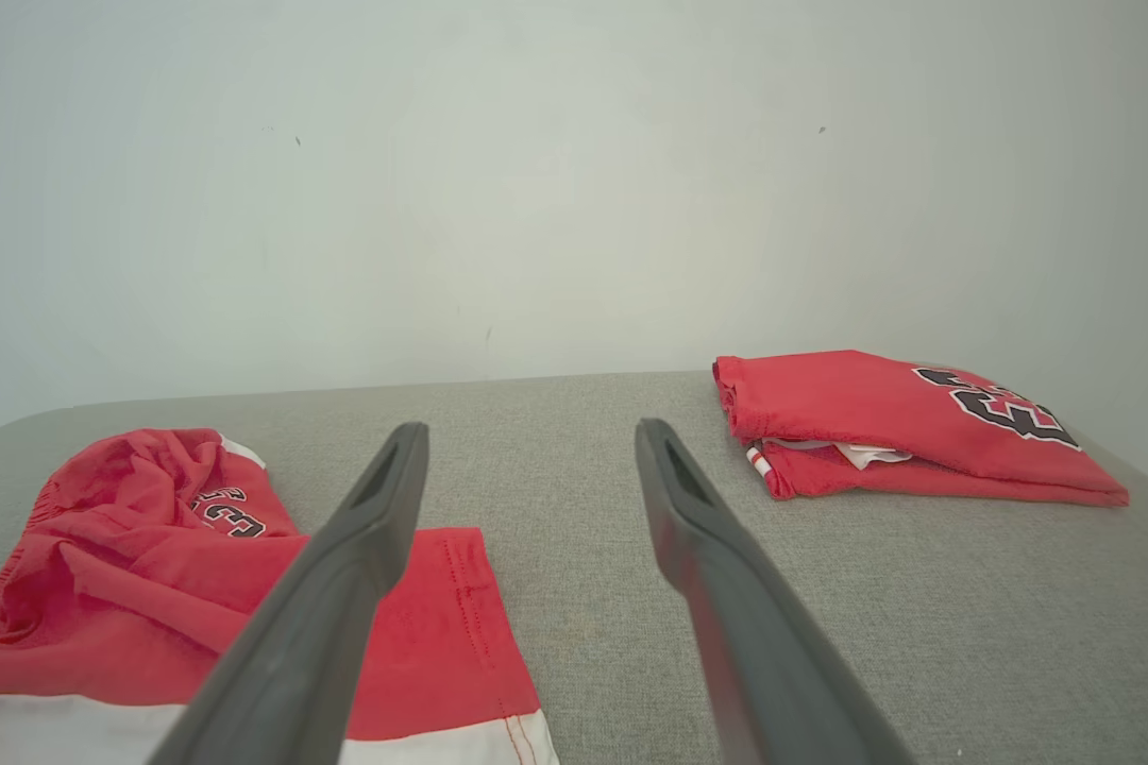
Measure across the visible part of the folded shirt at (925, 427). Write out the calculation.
Physical size ≈ 21.7 cm
Edge pixels: (728, 423), (1065, 430)
Apparent size = √((1065 − 728)² + (430 − 423)²) = 337 px
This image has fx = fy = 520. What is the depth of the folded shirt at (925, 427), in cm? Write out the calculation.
Depth = focal length × physical size / apparent size = 520 × 21.7 / 337 = 33.5 cm
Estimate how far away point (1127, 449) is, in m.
0.637
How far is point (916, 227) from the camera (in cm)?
56.3
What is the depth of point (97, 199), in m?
0.635
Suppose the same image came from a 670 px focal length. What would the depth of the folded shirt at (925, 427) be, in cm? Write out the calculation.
Depth = focal length × physical size / apparent size = 670 × 21.7 / 337 = 43.1 cm
